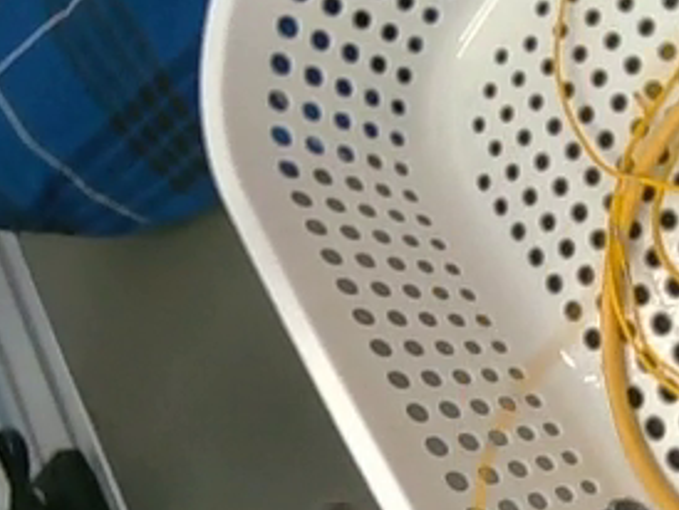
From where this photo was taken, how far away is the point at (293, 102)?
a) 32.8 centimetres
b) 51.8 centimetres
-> a
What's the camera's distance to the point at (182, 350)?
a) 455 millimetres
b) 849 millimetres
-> a
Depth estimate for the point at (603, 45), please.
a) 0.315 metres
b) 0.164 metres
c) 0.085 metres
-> a
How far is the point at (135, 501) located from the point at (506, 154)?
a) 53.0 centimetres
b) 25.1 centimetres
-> b
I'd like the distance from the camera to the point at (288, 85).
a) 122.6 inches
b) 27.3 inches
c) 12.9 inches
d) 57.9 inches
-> c
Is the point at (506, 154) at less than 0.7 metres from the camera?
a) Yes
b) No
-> a
